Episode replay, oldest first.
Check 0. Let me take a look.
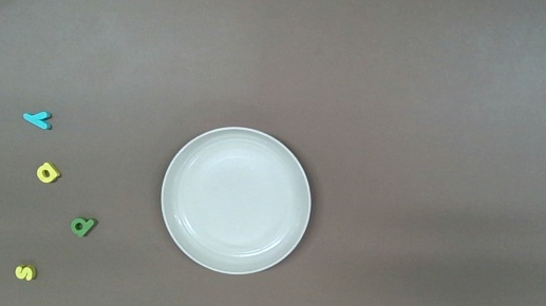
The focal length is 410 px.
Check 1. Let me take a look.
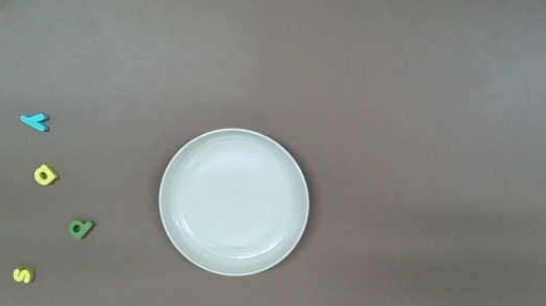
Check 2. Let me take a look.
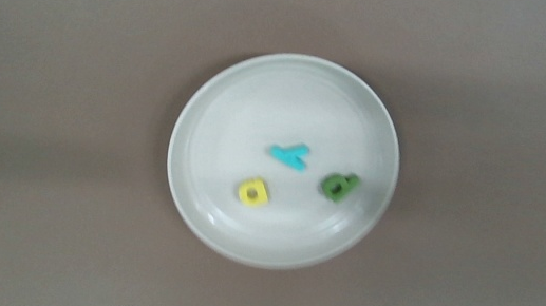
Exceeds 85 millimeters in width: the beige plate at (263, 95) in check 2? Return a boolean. True
